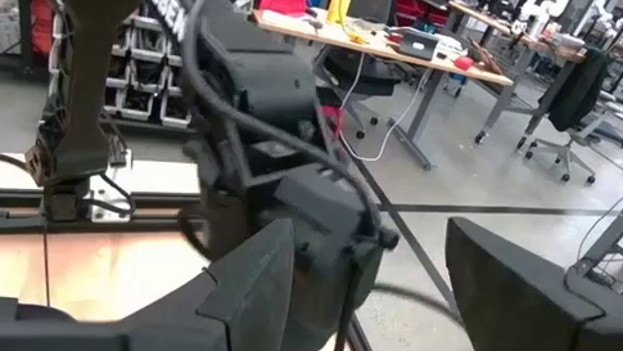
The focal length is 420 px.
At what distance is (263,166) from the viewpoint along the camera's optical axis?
24.3 centimetres

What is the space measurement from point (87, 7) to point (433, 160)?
3.006 m

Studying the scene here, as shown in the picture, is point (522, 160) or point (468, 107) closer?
point (522, 160)

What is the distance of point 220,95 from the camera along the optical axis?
236 millimetres

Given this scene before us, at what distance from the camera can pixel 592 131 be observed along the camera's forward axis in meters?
3.515

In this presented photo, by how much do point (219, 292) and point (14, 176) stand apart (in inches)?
27.91

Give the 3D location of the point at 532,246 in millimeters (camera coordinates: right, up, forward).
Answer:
(1398, -446, 2562)

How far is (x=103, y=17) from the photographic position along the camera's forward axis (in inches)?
15.95

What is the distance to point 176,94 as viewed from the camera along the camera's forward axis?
2.164 m

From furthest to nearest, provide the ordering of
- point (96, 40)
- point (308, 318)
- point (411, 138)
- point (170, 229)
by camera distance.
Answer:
1. point (411, 138)
2. point (170, 229)
3. point (96, 40)
4. point (308, 318)

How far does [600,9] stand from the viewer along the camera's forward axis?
3.761 meters

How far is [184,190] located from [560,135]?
4.475m

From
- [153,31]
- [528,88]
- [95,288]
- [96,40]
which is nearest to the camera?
[96,40]

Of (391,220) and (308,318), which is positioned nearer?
(308,318)

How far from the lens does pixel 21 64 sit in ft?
7.315

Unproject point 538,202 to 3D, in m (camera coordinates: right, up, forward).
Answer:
(1.738, -0.206, 3.084)

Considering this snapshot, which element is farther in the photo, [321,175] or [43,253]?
[43,253]

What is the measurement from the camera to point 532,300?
66 mm

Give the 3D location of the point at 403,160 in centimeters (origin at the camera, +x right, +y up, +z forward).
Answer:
(68.2, 11.5, 301.9)

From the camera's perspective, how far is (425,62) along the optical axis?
2407mm

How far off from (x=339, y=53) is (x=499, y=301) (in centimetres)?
295.4

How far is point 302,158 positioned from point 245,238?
60 millimetres

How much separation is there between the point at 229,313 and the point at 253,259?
20 millimetres
